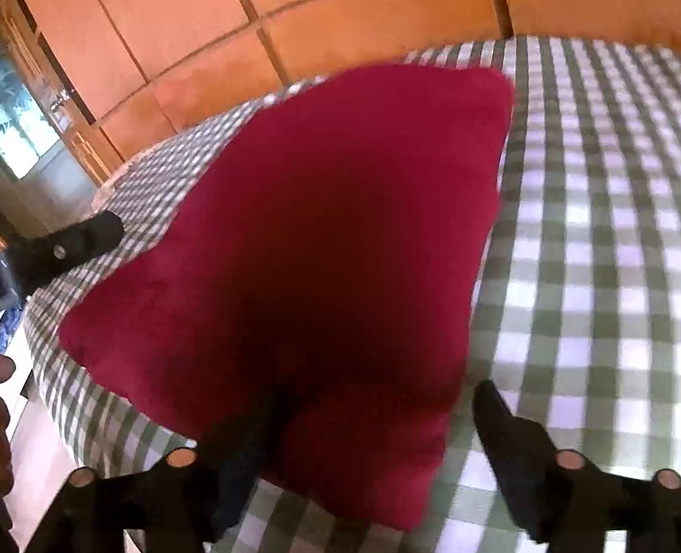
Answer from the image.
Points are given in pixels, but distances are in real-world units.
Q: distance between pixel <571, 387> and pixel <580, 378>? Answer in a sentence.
The Euclidean distance from pixel <571, 387> to pixel <580, 378> measures 0.2 in.

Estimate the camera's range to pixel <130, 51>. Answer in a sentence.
Measured from the camera, pixel <130, 51> is 25.6 in away.

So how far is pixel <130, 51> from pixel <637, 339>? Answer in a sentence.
The Euclidean distance from pixel <130, 51> to pixel <637, 339> measures 39.6 in.

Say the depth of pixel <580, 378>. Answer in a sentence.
Pixel <580, 378> lies at roughly 4.7 in from the camera.

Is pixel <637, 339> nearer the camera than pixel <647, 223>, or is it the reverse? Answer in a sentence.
Of pixel <637, 339> and pixel <647, 223>, the shallower in depth is pixel <637, 339>.

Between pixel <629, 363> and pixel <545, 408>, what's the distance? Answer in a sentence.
The real-world distance between pixel <629, 363> and pixel <545, 408> is approximately 1.7 in.

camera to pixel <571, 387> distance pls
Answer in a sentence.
In camera coordinates, pixel <571, 387> has a depth of 4.7 in.

